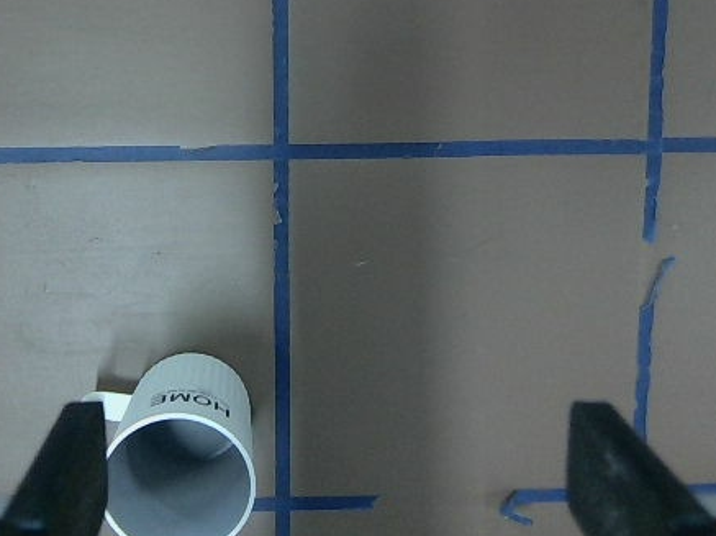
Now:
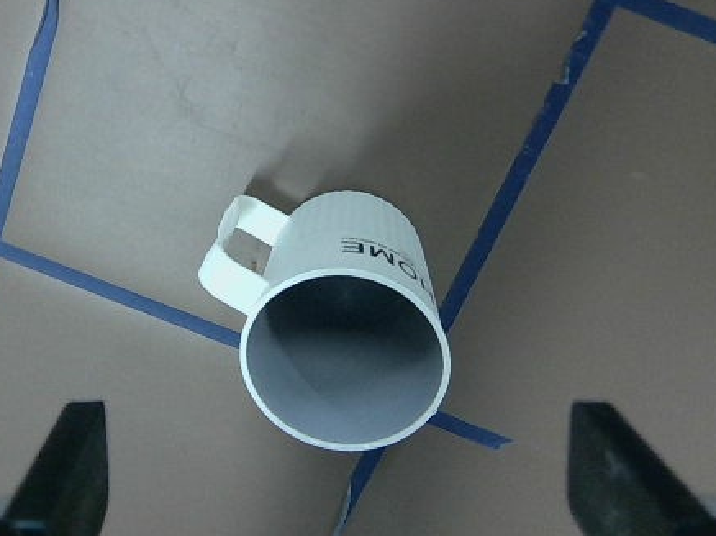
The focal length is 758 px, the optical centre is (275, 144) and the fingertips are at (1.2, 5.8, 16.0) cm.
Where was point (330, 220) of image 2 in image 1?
[151, 385]
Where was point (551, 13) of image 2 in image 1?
[250, 181]
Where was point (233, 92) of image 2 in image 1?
[58, 319]
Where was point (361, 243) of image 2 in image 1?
[165, 394]
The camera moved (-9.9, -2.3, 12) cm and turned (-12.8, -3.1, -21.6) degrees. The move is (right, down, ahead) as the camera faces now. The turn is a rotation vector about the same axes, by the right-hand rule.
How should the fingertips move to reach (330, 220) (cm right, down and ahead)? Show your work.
Same point in image 1: (151, 385)
Lens distortion: small
Without the rotation = (151, 385) rotated by (12.8, 3.1, 21.6) degrees = (150, 159)
Disparity in x = 150 − 330 = -180 px
Pixels from centre = 150 − 275 = -125 px
Depth = (focal length × move right − pixels from centre × move ahead) ÷ disparity = (758 × (-9.9) − (-125) × 12) ÷ (-180) = (-7504.2 − (-1500)) ÷ (-180) = -6004.2 ÷ (-180) = 33.4 cm
Right of the camera = (x − centre x) × depth ÷ focal length = (330 − 275) × 33.4 ÷ 758 = 2.4 cm
Down from the camera = (y − centre y) × depth ÷ focal length = (220 − 144) × 33.4 ÷ 758 = 3.3 cm
From the fingertips = (right, down, depth) − fingertips = (2.4, 3.3, 33.4) − (1.2, 5.8, 16.0) = (1.2, -2.5, 17.4) cm
If I closed now, would that point be between the fingertips? no
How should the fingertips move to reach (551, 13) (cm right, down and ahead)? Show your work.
Same point in image 1: (250, 181)
Lens distortion: small
Without the rotation = (250, 181) rotated by (12.8, 3.1, 21.6) degrees = (310, 10)
Disparity in x = 310 − 551 = -241 px
Pixels from centre = 310 − 275 = 35 px
Depth = (focal length × move right − pixels from centre × move ahead) ÷ disparity = (758 × (-9.9) − 35 × 12) ÷ (-241) = (-7504.2 − 420) ÷ (-241) = -7924.2 ÷ (-241) = 32.9 cm
Right of the camera = (x − centre x) × depth ÷ focal length = (551 − 275) × 32.9 ÷ 758 = 12.0 cm
Down from the camera = (y − centre y) × depth ÷ focal length = (13 − 144) × 32.9 ÷ 758 = -5.7 cm
From the fingertips = (right, down, depth) − fingertips = (12.0, -5.7, 32.9) − (1.2, 5.8, 16.0) = (10.8, -11.5, 16.9) cm
If I closed now, would that point be between the fingertips? no
